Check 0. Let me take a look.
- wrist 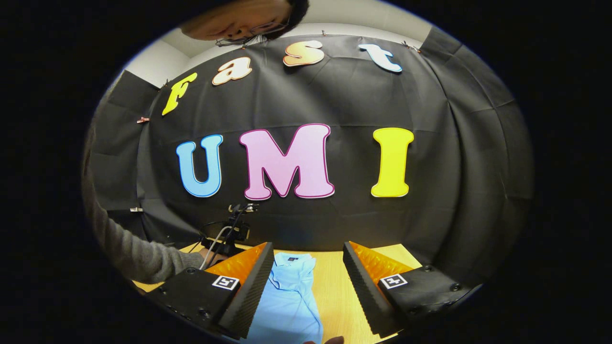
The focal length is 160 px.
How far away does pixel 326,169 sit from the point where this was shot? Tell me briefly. The scene depth at pixel 326,169 is 54.9 cm.
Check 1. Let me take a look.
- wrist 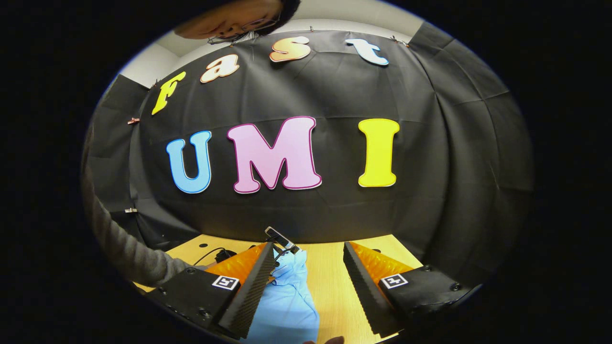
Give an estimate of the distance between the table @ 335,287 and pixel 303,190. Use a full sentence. As the crow flies, the table @ 335,287 to pixel 303,190 is 40.7 cm.
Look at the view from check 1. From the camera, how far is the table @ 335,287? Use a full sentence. From where the picture was taken, the table @ 335,287 is about 32.6 cm away.
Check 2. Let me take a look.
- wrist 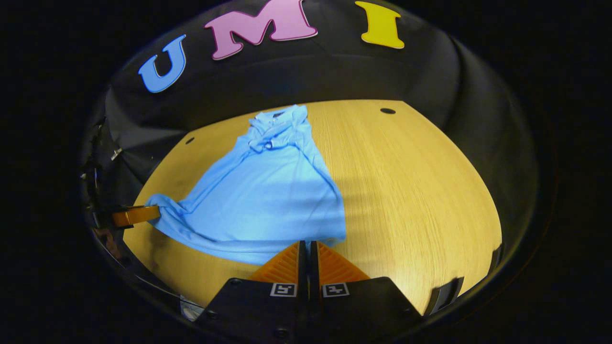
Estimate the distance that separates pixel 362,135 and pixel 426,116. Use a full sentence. The segment joining pixel 362,135 and pixel 426,116 has a length of 49.5 cm.
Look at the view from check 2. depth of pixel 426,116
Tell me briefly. In camera coordinates, pixel 426,116 has a depth of 48.9 cm.
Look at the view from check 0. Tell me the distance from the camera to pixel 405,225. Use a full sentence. From where the picture was taken, pixel 405,225 is about 55.3 cm away.
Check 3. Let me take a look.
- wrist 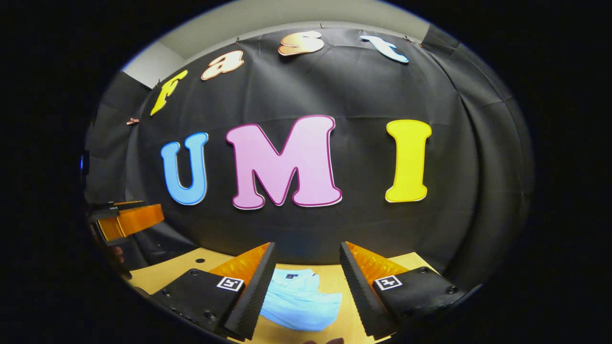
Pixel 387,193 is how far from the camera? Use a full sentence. As far as I can tell, pixel 387,193 is 43.5 cm from the camera.
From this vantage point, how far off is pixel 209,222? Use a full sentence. From the viewpoint of this photo, pixel 209,222 is 50.5 cm away.
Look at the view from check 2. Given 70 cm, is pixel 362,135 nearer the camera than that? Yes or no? yes
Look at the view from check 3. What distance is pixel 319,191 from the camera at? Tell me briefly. Pixel 319,191 appears at a camera distance of 44.8 cm.
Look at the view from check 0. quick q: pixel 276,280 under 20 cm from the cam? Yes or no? no
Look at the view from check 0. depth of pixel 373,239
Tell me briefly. Measured from the camera, pixel 373,239 is 58.8 cm away.
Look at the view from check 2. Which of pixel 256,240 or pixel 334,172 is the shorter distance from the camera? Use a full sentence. In the depth comparison of pixel 256,240 and pixel 334,172, the closer one is pixel 256,240.
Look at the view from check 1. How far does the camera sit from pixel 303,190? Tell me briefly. In camera coordinates, pixel 303,190 has a depth of 58.0 cm.
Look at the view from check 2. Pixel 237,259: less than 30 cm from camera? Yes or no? yes
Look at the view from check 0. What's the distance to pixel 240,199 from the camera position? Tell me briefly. The camera sees pixel 240,199 at a depth of 59.4 cm.
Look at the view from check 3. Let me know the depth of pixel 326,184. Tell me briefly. Along the camera's viewing axis, pixel 326,184 is 44.4 cm out.
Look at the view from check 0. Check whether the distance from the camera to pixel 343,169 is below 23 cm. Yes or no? no
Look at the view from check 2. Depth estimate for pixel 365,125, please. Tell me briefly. Along the camera's viewing axis, pixel 365,125 is 36.0 cm out.
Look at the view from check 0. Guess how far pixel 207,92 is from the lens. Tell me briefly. The distance between the lens and pixel 207,92 is 55.1 cm.
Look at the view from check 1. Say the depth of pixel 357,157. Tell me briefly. Pixel 357,157 has a depth from the camera of 55.3 cm.
